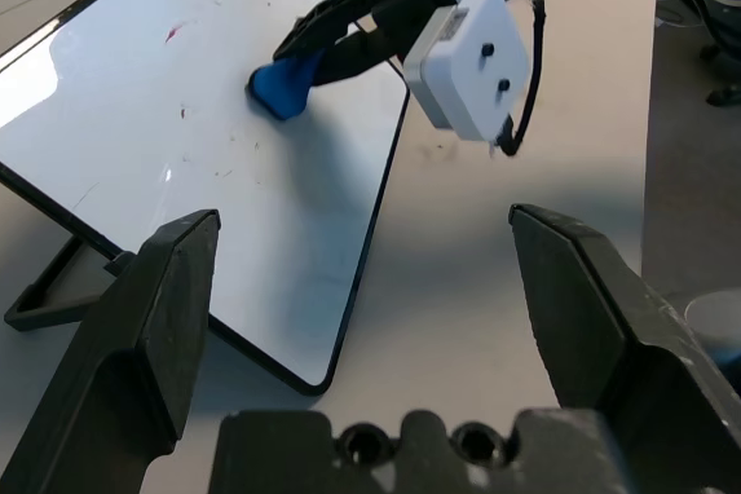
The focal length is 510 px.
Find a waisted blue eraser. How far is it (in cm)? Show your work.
Pixel: (279, 85)
Edges: (282, 60), (302, 110)
Span in the image = √((302 − 282)² + (110 − 60)²) = 54 px
Real span ≈ 3.3 cm
Distance = focal length × real span ÷ span in the image = 510 × 3.3 ÷ 54 = 31.2 cm
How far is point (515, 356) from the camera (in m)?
0.286
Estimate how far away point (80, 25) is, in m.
0.240
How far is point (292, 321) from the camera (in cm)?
26.3
